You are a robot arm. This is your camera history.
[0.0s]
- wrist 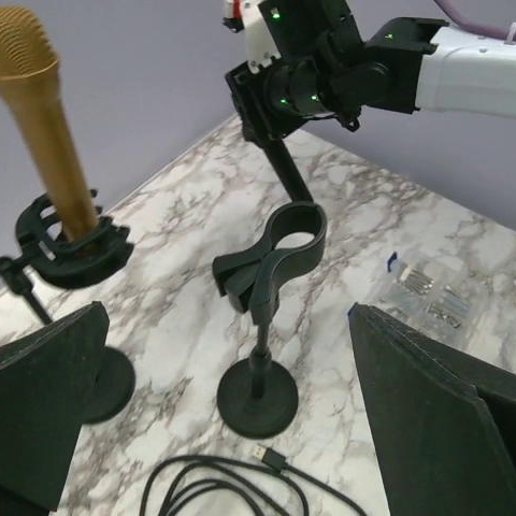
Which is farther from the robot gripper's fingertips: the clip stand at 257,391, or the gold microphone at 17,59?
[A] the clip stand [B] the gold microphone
[A] the clip stand
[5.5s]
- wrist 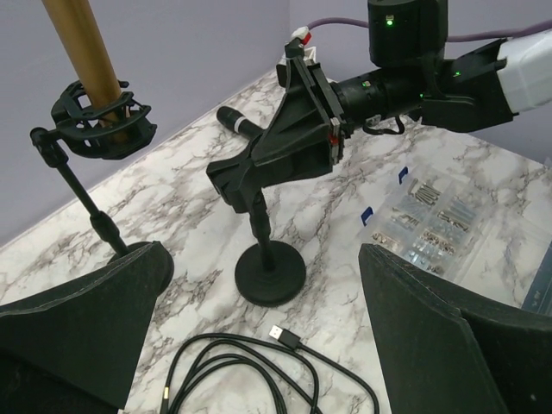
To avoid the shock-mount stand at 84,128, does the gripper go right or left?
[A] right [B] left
[A] right
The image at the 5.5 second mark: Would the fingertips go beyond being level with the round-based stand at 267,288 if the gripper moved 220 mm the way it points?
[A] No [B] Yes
[B] Yes
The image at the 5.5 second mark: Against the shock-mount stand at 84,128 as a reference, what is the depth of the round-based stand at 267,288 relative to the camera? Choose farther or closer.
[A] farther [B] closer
[A] farther
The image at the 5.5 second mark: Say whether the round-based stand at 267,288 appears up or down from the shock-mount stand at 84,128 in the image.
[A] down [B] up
[A] down
